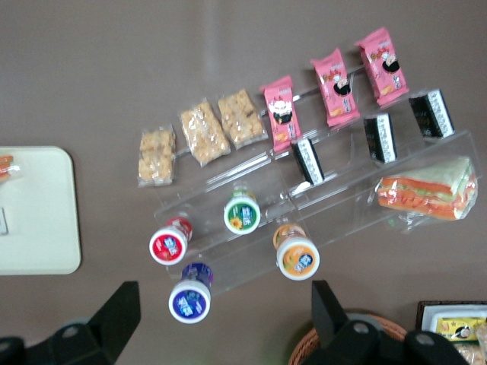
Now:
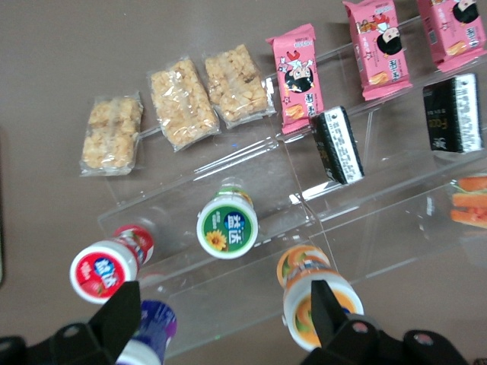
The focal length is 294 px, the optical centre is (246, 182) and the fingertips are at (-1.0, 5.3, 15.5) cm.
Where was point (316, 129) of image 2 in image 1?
[294, 152]
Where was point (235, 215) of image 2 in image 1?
[246, 208]
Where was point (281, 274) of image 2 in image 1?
[276, 242]
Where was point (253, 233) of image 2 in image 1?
[258, 218]
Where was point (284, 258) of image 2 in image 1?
[277, 232]
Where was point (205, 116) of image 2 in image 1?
[221, 143]
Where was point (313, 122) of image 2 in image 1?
[292, 147]
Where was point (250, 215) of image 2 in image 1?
[255, 207]
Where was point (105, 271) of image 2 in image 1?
[170, 245]
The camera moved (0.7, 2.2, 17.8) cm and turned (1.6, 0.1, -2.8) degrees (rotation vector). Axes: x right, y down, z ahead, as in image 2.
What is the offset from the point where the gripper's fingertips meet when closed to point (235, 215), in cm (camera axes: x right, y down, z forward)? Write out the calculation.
Match in image 1: (246, 208)
Lens distortion: small
Corrected for the turn = (246, 208) rotated by (-1.6, -0.1, 2.8) degrees = (244, 216)
Parallax in x = 244 − 235 = 9 px, too small to triangulate
Depth by eye ≈ 25.9 cm
Right of the camera = (x − centre x) × depth ÷ focal length = (235 − 246) × 25.9 ÷ 294 = -1.0 cm
Down from the camera = (y − centre y) × depth ÷ focal length = (215 − 182) × 25.9 ÷ 294 = 2.9 cm
Offset = (right, down, depth) − fingertips = (-1.0, 2.9, 25.9) − (-1.0, 5.3, 15.5) = (0.0, -2.4, 10.4) cm
If I closed now, would that point be between the fingertips? no
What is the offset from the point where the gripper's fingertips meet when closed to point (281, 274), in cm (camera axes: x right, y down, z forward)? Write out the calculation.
Match in image 1: (276, 242)
Lens distortion: small
Corrected for the turn = (276, 242) rotated by (-1.6, -0.1, 2.8) degrees = (272, 252)
Parallax in y = 252 − 274 = -22 px
Pixels from centre = 252 − 182 = 70 px
Depth = (focal length × move down − pixels from centre × move ahead) ÷ parallax = (294 × 2.2 − 70 × 17.8) ÷ (-22) = (646.8 − 1246) ÷ (-22) = -599.2 ÷ (-22) = 27.2 cm
Right of the camera = (x − centre x) × depth ÷ focal length = (281 − 246) × 27.2 ÷ 294 = 3.2 cm
Down from the camera = (y − centre y) × depth ÷ focal length = (274 − 182) × 27.2 ÷ 294 = 8.5 cm
Offset = (right, down, depth) − fingertips = (3.2, 8.5, 27.2) − (-1.0, 5.3, 15.5) = (4.2, 3.2, 11.7) cm
If I closed now, would that point be between the fingertips? no
